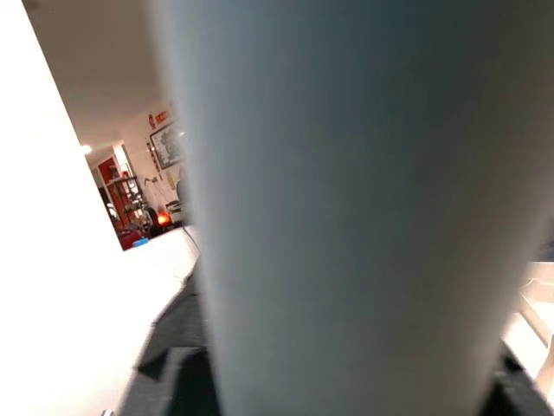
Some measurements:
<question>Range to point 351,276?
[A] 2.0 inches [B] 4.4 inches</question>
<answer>[A] 2.0 inches</answer>
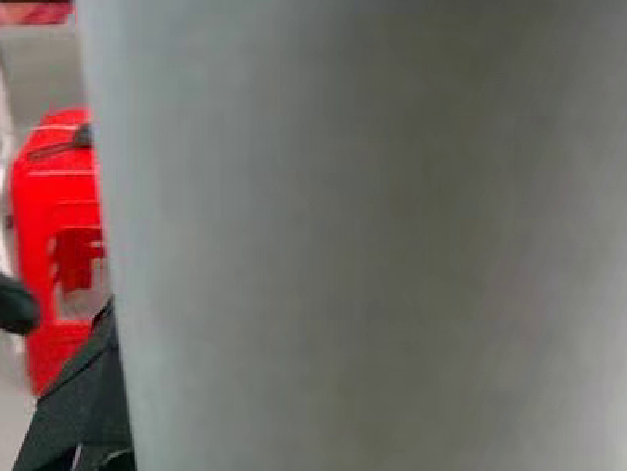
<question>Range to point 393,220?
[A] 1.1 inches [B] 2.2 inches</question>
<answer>[B] 2.2 inches</answer>
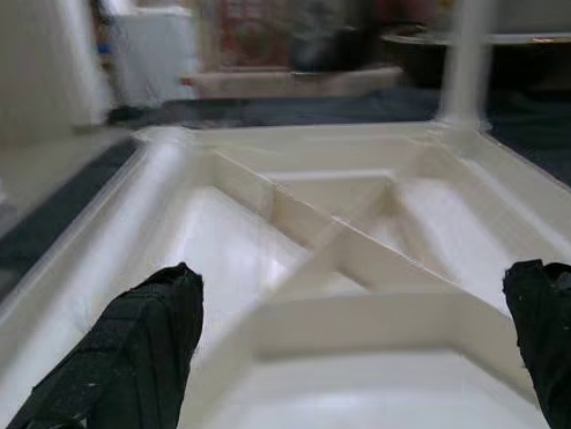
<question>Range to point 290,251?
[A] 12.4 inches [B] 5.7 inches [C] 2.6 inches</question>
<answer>[A] 12.4 inches</answer>
